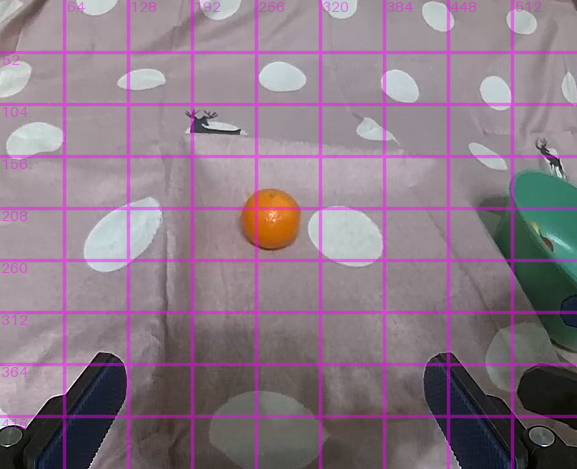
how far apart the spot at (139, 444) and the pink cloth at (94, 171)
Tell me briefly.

Straight line: 0.250 metres.

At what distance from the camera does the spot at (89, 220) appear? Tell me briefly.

Depth: 0.275 metres.

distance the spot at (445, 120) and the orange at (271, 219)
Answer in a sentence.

That's roughly 0.429 metres.

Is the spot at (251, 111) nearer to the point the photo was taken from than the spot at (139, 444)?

no

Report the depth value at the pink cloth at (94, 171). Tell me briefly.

0.312 metres from the camera.

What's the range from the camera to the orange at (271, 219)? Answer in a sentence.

Its depth is about 0.276 metres.

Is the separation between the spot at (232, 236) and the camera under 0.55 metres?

yes

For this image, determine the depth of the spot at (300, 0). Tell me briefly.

Maybe 0.539 metres.

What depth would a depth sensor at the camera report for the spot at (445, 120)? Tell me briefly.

0.561 metres, roughly.

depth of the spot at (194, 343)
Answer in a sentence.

The spot at (194, 343) sits about 0.225 metres away.

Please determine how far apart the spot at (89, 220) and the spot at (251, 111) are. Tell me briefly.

0.259 metres or so.

